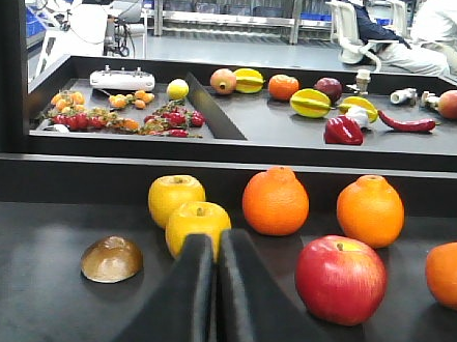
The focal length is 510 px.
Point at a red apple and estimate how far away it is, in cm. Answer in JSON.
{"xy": [339, 274], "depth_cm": 53.5}
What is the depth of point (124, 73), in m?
1.408
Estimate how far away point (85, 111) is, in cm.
115.9
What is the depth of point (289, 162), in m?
0.905
